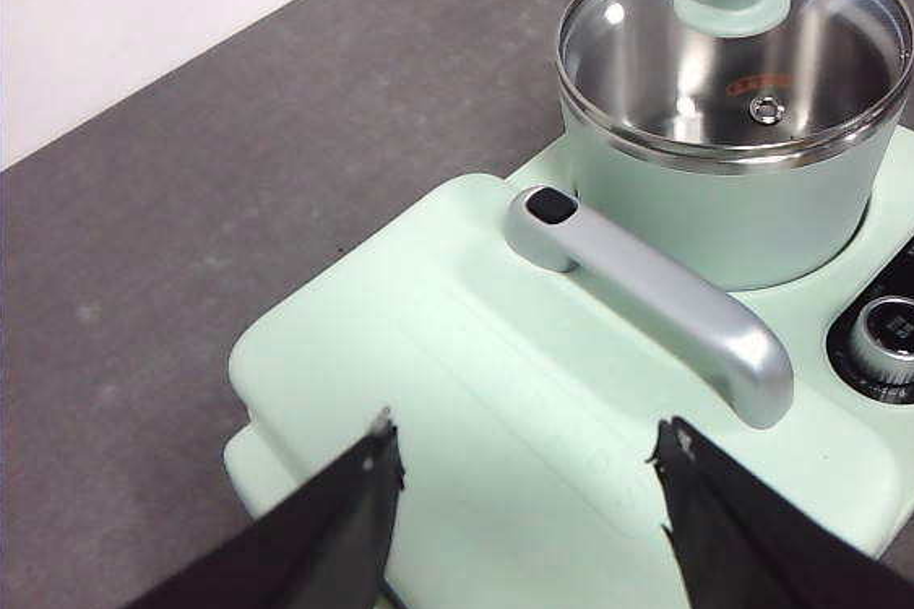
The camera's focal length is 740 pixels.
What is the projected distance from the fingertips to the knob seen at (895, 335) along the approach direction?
It's 17.5 cm.
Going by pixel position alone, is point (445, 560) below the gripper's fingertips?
Yes.
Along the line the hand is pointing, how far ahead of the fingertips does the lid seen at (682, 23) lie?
Roughly 25.3 cm ahead of the tips.
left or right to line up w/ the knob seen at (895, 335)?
Right, no doubt.
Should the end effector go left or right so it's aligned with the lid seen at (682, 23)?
Right, no doubt.
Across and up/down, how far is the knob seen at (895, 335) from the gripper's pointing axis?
Shift 15.1 cm right and 6.4 cm down.
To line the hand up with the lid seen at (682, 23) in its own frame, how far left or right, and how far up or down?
Shift 6.9 cm right and 5.7 cm up.
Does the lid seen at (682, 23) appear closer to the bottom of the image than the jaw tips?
No.
